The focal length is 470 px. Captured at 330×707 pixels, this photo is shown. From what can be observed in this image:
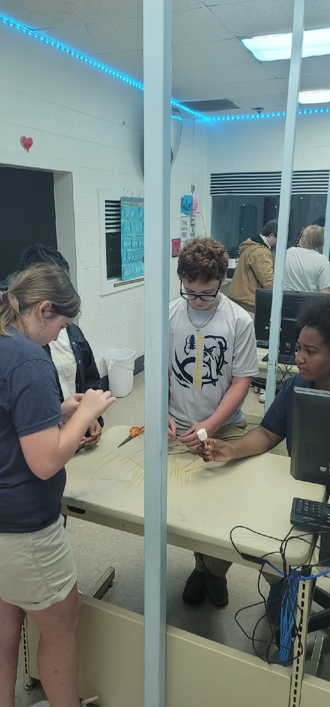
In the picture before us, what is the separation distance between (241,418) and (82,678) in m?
1.02

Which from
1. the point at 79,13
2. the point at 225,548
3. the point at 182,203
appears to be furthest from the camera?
the point at 182,203

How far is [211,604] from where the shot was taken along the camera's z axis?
6.51 ft

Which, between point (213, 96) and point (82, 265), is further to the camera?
point (213, 96)

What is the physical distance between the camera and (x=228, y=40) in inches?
122

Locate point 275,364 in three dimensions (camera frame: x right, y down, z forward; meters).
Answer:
(0.59, 0.06, 2.54)

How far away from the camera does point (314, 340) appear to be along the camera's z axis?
4.91 ft

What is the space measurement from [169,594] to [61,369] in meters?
1.07

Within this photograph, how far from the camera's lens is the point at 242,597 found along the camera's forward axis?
201 cm

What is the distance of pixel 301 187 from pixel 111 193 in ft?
8.76

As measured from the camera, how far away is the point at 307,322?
5.11ft

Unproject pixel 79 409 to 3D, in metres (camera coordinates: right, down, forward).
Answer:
(-0.21, 0.14, 1.18)

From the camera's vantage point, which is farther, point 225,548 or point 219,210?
point 219,210

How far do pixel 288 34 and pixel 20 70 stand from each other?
5.52 ft

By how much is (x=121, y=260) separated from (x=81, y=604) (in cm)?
340

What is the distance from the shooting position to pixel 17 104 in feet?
9.46

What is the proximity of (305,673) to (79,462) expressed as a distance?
86 cm

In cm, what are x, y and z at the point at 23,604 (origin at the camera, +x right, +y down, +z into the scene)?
(-35, 62, 116)

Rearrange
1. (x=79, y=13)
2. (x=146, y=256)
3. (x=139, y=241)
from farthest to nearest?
(x=139, y=241)
(x=79, y=13)
(x=146, y=256)

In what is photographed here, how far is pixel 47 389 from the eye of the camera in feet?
3.43

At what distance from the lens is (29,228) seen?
3334 millimetres

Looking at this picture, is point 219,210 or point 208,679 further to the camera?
point 219,210

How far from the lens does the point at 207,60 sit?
3.53m
